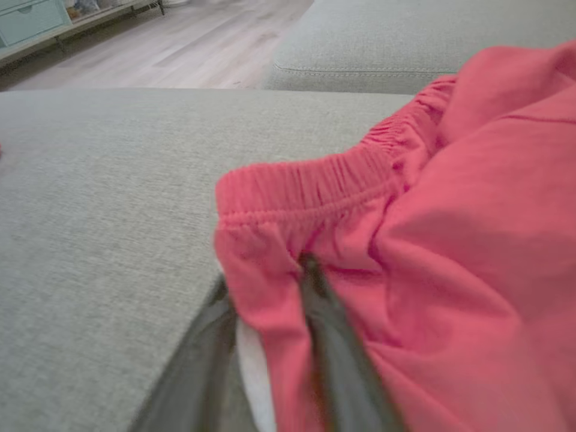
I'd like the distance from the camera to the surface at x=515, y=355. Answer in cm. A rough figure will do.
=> About 6 centimeters.
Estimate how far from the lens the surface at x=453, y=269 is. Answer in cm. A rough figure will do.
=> About 8 centimeters.
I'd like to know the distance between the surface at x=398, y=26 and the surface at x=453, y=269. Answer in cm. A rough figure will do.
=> About 45 centimeters.
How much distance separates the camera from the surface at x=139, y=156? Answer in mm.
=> About 177 millimeters.
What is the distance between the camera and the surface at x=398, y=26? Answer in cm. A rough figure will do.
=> About 43 centimeters.
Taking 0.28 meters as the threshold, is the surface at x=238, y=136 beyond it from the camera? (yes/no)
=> No.
